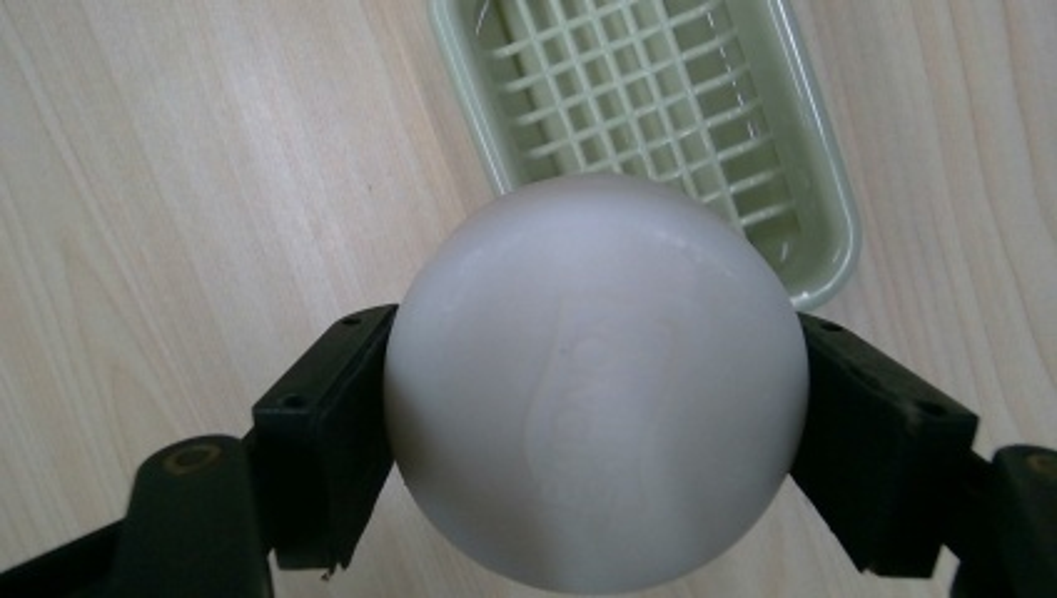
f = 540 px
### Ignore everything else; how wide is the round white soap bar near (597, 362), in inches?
2.4 in.

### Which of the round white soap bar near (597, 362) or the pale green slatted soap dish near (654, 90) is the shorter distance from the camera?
The round white soap bar.

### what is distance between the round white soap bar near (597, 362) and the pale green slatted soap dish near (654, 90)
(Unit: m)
0.111 m.

